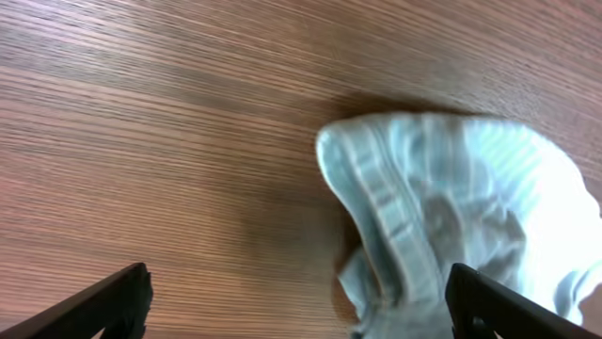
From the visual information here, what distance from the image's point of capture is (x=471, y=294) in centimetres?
8.2

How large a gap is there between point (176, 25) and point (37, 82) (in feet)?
0.200

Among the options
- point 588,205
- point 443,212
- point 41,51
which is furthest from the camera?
point 588,205

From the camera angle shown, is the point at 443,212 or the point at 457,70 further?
the point at 443,212

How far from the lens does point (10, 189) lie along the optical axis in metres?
0.138

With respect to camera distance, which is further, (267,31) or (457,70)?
(457,70)

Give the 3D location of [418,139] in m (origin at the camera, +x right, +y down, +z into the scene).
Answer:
(0.060, -0.016, 0.158)

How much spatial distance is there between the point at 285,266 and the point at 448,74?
14.0cm

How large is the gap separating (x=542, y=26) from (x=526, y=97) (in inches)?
1.42

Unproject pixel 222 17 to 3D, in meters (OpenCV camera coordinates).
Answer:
(-0.033, -0.064, 0.127)

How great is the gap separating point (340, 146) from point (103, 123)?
4.29 inches

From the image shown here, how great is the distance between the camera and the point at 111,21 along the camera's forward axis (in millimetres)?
120

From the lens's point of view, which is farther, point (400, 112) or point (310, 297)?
point (310, 297)

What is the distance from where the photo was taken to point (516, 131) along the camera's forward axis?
17.0 cm

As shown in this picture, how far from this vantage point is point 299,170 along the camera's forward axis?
16.1cm

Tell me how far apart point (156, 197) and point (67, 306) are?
9.0cm

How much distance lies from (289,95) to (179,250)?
10.3 cm

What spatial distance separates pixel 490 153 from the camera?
0.570 feet

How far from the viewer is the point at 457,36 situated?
0.149m

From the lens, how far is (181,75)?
13.3 centimetres

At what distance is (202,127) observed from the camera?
14.3 cm

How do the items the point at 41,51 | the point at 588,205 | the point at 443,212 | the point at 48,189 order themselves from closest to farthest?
the point at 41,51, the point at 48,189, the point at 443,212, the point at 588,205

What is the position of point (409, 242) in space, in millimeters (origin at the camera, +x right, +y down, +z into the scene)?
(61, 41, 174)
